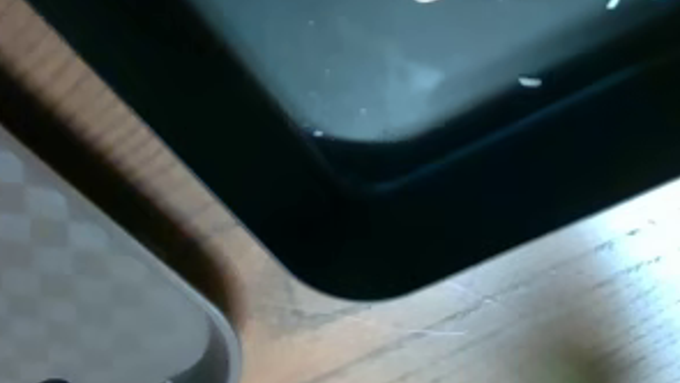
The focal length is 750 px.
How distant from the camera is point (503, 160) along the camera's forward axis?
216mm

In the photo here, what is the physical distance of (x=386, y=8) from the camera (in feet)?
0.659

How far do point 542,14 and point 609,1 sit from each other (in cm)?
1.8

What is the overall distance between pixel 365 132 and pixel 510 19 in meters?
0.056

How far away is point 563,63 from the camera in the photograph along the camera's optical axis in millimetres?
205

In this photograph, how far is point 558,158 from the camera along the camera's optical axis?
202 mm

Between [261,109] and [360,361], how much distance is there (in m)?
0.121

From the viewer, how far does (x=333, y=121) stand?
0.225 m

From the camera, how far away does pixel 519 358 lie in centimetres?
28.6

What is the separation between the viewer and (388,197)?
0.770ft

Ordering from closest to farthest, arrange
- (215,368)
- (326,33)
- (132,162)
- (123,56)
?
(123,56), (326,33), (132,162), (215,368)

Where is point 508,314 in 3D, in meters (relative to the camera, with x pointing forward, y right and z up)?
(0.271, 0.062, -0.045)

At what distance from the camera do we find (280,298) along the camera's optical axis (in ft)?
0.914

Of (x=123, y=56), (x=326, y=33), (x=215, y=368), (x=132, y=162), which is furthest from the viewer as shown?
(x=215, y=368)

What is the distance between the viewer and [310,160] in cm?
23.0

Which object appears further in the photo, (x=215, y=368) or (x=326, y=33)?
(x=215, y=368)

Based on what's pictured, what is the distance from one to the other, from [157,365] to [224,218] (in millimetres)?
84

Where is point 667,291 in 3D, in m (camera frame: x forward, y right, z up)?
(0.256, 0.117, -0.036)

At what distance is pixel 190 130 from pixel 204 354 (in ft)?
0.427

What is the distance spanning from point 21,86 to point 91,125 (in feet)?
0.071

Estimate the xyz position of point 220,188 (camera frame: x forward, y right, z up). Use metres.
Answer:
(0.196, -0.030, 0.001)

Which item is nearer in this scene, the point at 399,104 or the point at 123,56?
the point at 123,56
